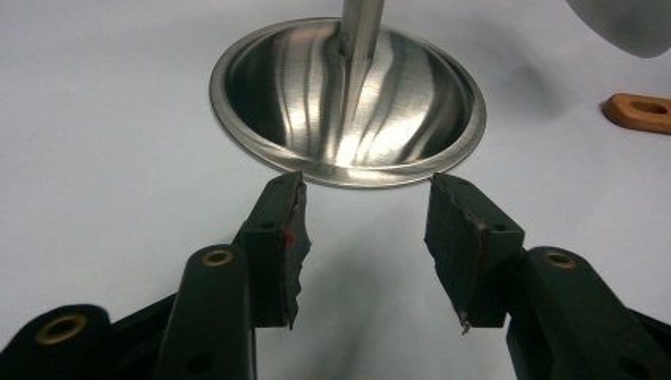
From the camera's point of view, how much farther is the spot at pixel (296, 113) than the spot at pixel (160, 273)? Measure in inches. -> 2.1 in.
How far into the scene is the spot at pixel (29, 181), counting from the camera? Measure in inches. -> 5.4 in.
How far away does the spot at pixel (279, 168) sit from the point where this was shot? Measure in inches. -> 6.1 in.
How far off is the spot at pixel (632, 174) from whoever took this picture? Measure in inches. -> 6.9 in.
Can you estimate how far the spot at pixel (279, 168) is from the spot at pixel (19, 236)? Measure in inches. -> 3.9 in.
